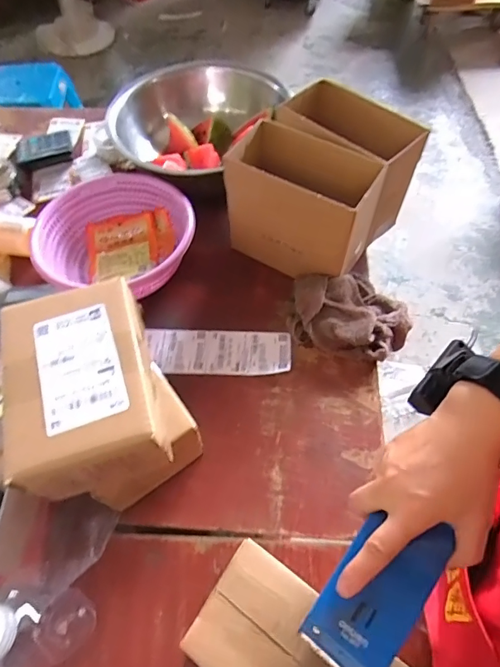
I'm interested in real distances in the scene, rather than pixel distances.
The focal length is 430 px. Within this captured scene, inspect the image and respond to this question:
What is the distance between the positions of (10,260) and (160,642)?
67.1 cm

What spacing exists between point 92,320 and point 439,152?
80.18 inches

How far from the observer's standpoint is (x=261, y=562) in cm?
40.4

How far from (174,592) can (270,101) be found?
0.907 m

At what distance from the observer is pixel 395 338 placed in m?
0.672

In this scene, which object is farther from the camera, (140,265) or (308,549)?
(140,265)

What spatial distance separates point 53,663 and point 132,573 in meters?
0.113

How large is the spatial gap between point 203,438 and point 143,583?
18.2 cm

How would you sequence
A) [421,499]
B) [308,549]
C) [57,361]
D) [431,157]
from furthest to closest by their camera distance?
[431,157]
[308,549]
[57,361]
[421,499]

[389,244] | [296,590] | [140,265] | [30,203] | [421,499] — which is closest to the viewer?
[421,499]

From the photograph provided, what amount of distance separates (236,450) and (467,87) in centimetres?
261.2

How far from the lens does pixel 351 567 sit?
0.313 metres

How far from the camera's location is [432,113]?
2200 mm

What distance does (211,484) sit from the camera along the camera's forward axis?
0.565 meters

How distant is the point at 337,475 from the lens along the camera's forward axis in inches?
22.60

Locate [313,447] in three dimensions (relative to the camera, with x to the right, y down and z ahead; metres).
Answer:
(0.087, 0.156, 0.590)

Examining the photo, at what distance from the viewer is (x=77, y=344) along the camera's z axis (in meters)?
0.441

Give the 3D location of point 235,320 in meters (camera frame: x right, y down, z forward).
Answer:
(-0.024, -0.021, 0.706)

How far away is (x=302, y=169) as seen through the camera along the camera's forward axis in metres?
0.689

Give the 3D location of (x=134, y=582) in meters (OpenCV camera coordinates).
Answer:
(-0.138, 0.297, 0.515)

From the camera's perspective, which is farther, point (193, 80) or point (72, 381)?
point (193, 80)

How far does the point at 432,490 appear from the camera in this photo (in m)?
0.307

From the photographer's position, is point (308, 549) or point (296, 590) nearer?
point (296, 590)
